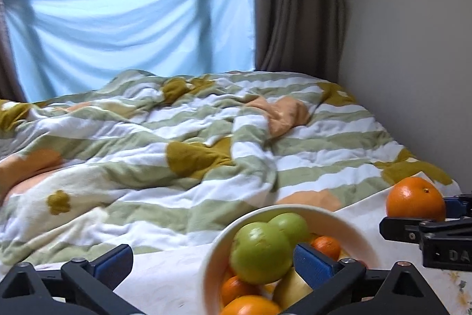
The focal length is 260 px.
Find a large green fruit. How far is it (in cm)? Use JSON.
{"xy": [261, 257], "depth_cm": 19.4}
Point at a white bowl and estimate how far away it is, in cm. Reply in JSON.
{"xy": [322, 221], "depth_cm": 26.6}
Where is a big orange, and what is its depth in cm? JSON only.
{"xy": [414, 198], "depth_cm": 14.9}
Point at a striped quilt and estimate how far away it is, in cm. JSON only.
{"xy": [150, 162], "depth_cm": 61.1}
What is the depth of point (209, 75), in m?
1.037
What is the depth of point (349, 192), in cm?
50.8
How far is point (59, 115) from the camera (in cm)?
68.1
